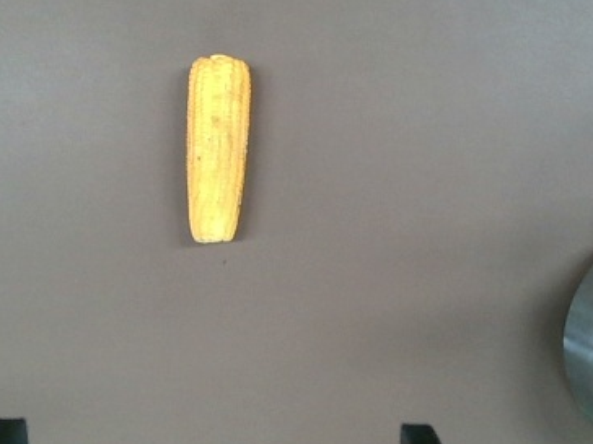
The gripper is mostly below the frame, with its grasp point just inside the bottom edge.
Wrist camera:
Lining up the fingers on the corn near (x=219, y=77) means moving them 20 mm left and 125 mm up.
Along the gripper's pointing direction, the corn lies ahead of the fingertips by 359 mm.
